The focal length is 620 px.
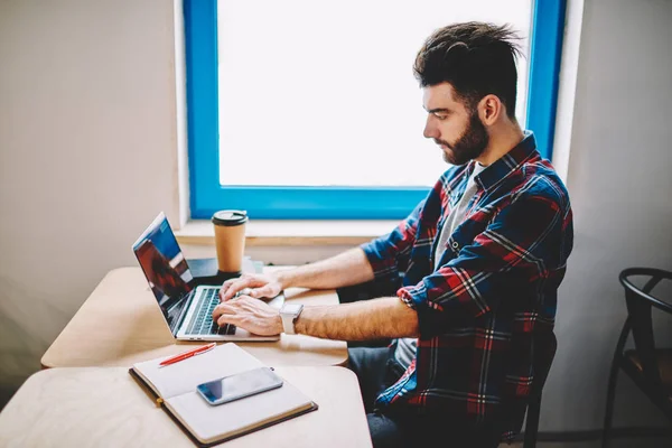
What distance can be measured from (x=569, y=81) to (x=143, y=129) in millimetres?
1320

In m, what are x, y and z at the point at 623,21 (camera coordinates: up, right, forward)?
(0.61, 0.86, 1.85)

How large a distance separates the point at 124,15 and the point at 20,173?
57cm

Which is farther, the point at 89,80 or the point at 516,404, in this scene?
the point at 89,80

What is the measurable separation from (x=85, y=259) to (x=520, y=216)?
52.8 inches

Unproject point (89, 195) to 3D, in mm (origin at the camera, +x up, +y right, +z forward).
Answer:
(87, -751, 1877)

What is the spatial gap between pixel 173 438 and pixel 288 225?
1163mm

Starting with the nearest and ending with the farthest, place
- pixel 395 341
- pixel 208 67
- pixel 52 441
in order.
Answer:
1. pixel 52 441
2. pixel 395 341
3. pixel 208 67

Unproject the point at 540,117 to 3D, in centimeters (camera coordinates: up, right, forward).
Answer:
(36, 68, 205)

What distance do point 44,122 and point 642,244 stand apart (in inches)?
75.2

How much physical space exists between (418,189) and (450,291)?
37.1 inches

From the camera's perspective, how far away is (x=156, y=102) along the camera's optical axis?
6.02ft

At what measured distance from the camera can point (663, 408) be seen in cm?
166

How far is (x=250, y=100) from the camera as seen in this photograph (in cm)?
206

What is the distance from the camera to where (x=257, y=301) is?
1.39 metres

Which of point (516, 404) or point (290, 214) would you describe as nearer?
point (516, 404)

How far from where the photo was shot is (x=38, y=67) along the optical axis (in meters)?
1.79

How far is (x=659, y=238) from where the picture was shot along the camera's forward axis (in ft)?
6.62

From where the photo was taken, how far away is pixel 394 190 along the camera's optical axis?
2.14 metres

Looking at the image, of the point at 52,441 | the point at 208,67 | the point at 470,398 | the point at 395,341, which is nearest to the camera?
the point at 52,441

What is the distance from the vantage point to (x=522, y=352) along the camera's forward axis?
132cm

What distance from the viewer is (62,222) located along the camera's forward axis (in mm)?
1893
